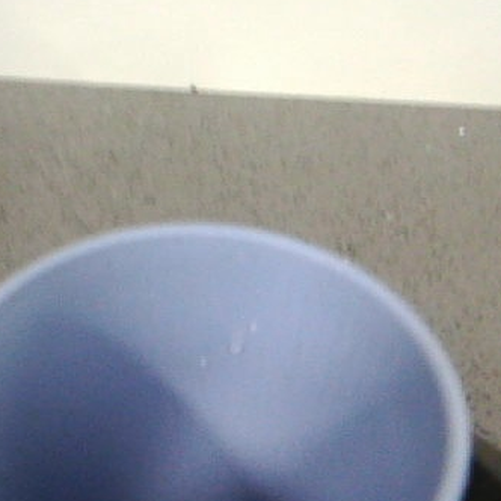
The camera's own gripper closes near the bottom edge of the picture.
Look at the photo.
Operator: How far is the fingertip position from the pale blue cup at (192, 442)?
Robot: The distance separating the pale blue cup at (192, 442) from the fingertips is 0.031 meters.
